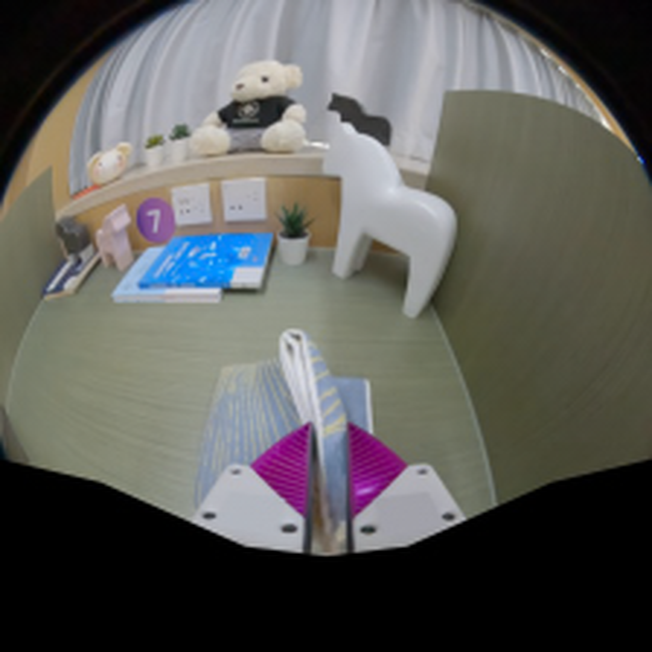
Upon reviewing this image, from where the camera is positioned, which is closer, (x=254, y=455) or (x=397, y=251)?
(x=254, y=455)

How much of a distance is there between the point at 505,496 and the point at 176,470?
368 millimetres

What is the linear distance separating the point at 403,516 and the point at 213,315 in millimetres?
367

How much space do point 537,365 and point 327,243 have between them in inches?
17.72

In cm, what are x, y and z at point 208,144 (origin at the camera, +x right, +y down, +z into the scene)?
(-24.1, -36.9, 37.4)

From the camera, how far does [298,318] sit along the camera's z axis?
376mm

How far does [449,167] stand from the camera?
1.064ft

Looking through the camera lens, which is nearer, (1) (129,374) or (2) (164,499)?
(2) (164,499)

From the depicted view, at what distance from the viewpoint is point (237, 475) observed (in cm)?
8.9

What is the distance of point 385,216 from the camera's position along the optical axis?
1.088 feet

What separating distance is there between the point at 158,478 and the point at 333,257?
18.92 inches

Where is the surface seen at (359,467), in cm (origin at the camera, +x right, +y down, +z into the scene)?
(1.5, 6.6, 10.4)

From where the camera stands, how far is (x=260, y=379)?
275mm

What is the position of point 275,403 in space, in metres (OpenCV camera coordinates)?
(-0.054, 0.082, 0.255)

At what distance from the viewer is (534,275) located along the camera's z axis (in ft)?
0.617

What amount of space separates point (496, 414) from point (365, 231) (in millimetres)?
318

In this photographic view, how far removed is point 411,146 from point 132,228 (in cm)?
93.0

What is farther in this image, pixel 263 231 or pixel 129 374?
pixel 263 231

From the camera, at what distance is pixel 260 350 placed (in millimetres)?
327

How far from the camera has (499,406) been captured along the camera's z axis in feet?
0.772

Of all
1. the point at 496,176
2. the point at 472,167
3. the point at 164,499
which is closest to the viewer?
the point at 164,499

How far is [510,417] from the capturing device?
21.1 cm

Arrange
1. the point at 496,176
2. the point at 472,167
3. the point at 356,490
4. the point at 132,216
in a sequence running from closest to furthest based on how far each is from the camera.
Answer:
1. the point at 356,490
2. the point at 496,176
3. the point at 472,167
4. the point at 132,216
